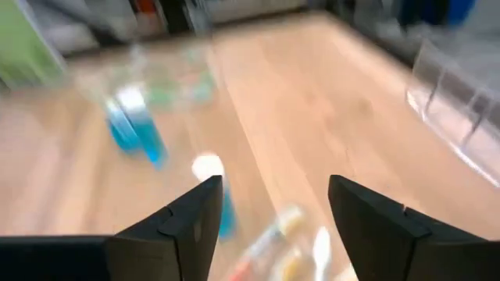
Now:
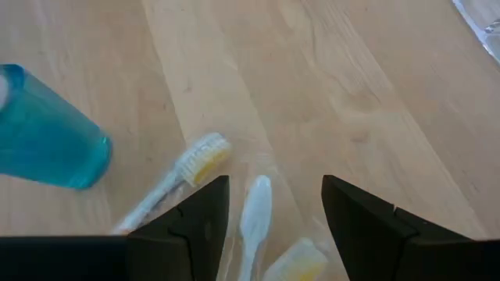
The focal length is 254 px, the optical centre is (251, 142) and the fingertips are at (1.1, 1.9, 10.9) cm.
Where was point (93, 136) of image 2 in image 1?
[232, 209]
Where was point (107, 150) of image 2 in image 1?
[235, 218]
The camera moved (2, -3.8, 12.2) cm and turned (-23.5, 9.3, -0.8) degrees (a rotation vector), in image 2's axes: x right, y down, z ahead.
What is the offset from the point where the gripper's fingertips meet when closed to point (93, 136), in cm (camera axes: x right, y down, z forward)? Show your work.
Same point in image 1: (232, 209)
Lens distortion: small
Without the rotation = (232, 209) rotated by (23.5, -9.3, 0.8) degrees = (190, 103)
Parallax in x = 190 − 93 = 97 px
Pixels from centre = 190 − 251 = -61 px
Depth = (focal length × move right − pixels from centre × move ahead) ÷ parallax = (254 × 2 − (-61) × 12.2) ÷ 97 = (508 − (-744.2)) ÷ 97 = 1252.2 ÷ 97 = 12.9 cm
Right of the camera = (x − centre x) × depth ÷ focal length = (93 − 251) × 12.9 ÷ 254 = -8.0 cm
Down from the camera = (y − centre y) × depth ÷ focal length = (136 − 142) × 12.9 ÷ 254 = -0.3 cm
Offset = (right, down, depth) − fingertips = (-8.0, -0.3, 12.9) − (1.1, 1.9, 10.9) = (-9.1, -2.2, 2.0) cm
If I closed now, would that point be between the fingertips? no
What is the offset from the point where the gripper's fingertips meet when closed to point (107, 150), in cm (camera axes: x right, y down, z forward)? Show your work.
Same point in image 1: (235, 218)
Lens distortion: small
Without the rotation = (235, 218) rotated by (23.5, -9.3, 0.8) degrees = (193, 111)
Parallax in x = 193 − 107 = 86 px
Pixels from centre = 193 − 251 = -58 px
Depth = (focal length × move right − pixels from centre × move ahead) ÷ parallax = (254 × 2 − (-58) × 12.2) ÷ 86 = (508 − (-707.6)) ÷ 86 = 1215.6 ÷ 86 = 14.1 cm
Right of the camera = (x − centre x) × depth ÷ focal length = (107 − 251) × 14.1 ÷ 254 = -8.0 cm
Down from the camera = (y − centre y) × depth ÷ focal length = (150 − 142) × 14.1 ÷ 254 = 0.4 cm
Offset = (right, down, depth) − fingertips = (-8.0, 0.4, 14.1) − (1.1, 1.9, 10.9) = (-9.1, -1.5, 3.2) cm
If I closed now, would that point be between the fingertips? no
